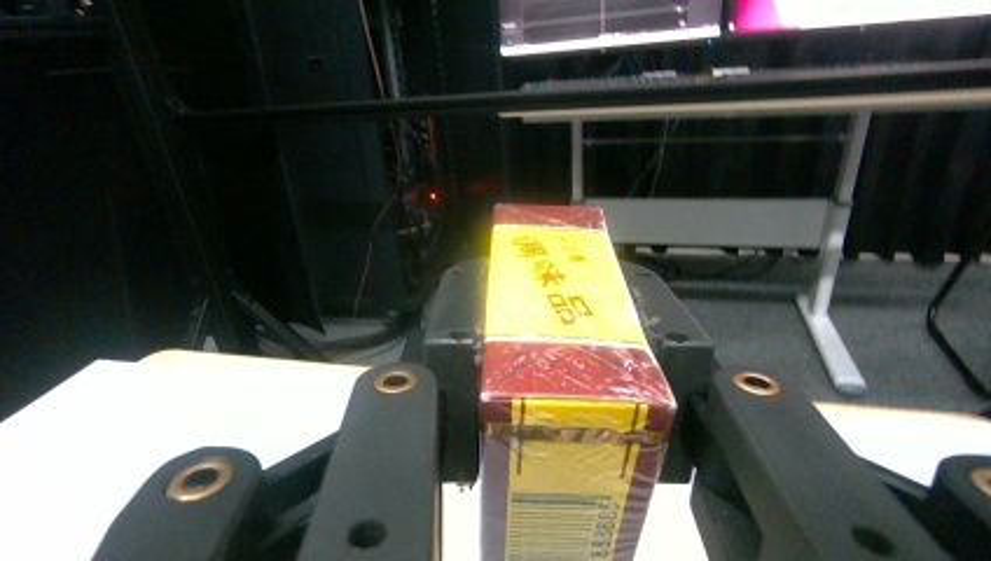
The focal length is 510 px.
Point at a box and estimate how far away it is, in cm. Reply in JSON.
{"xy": [569, 386], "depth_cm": 6.9}
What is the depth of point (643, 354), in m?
0.07
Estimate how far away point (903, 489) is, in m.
0.06
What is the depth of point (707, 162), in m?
1.72
